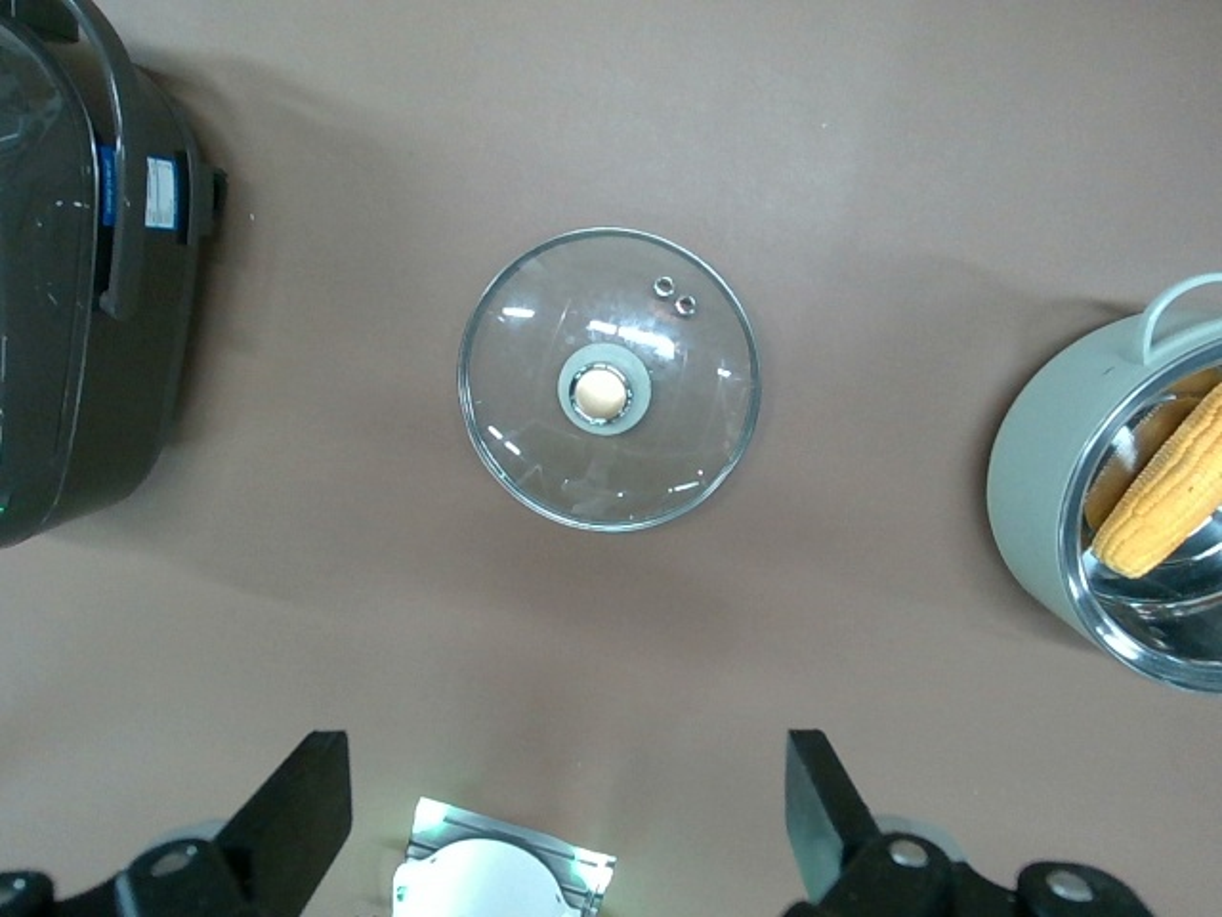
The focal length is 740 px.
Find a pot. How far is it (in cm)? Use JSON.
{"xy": [1041, 507], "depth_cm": 48.5}
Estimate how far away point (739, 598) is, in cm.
62.4
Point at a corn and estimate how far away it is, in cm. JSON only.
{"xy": [1165, 507], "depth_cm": 50.0}
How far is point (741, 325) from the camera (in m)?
0.570
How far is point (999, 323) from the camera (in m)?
0.556
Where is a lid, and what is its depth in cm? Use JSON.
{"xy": [610, 405], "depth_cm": 54.1}
